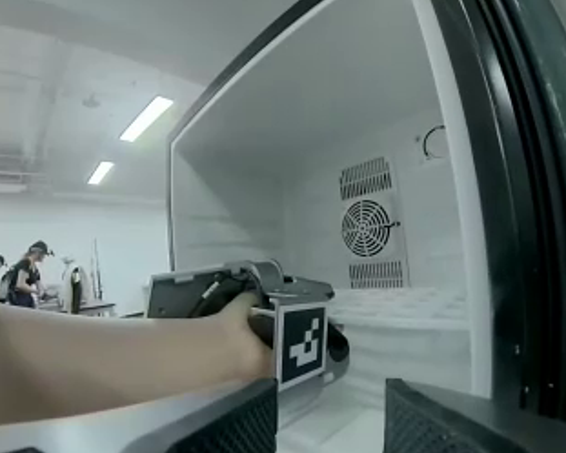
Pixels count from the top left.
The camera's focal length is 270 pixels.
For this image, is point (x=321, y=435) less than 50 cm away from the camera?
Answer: Yes
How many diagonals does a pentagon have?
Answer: A pentagon has five diagonals.
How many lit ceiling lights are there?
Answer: Two
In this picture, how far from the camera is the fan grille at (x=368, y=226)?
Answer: Around 36.3 cm
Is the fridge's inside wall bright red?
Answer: No, it's white.
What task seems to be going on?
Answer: Reaching into a fridge with hand-held grippers
